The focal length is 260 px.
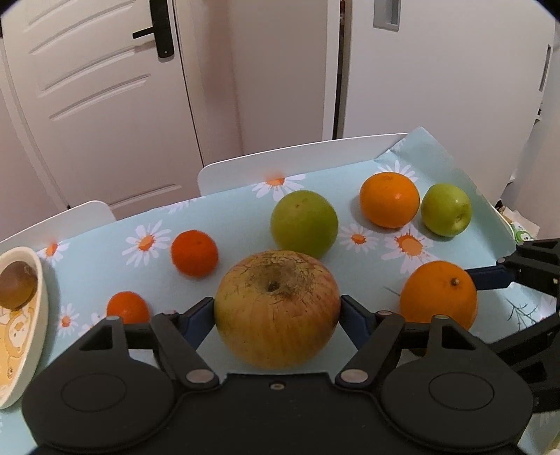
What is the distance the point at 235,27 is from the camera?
0.639 m

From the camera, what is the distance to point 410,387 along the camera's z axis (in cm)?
5.2

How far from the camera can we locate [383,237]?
234 mm

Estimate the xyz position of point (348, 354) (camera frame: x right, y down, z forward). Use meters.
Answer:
(0.049, 0.078, 0.165)

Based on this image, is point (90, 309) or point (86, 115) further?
point (86, 115)

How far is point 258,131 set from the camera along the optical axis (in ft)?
2.514

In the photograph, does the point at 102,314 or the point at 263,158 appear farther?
the point at 263,158

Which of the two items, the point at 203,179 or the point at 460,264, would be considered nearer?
the point at 460,264

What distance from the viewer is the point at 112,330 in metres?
0.077

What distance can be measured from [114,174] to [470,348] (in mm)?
1334

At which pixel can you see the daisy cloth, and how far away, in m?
(105, 252), 0.231 m

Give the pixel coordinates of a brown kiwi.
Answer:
(16, 285)

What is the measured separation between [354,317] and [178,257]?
0.139 meters

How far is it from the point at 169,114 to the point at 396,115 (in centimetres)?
93.6

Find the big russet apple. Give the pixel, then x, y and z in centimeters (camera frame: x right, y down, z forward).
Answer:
(276, 307), at (0.0, 3.0, 11.7)

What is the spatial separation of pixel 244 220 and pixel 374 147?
0.190 metres

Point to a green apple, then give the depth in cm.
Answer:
(304, 224), 18.8 cm

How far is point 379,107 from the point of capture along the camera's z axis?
343 millimetres

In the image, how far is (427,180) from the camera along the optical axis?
27.0 cm

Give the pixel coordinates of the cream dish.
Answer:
(41, 307)

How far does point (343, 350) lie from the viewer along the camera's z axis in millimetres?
167

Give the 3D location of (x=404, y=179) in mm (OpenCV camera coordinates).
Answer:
(119, -59, 221)
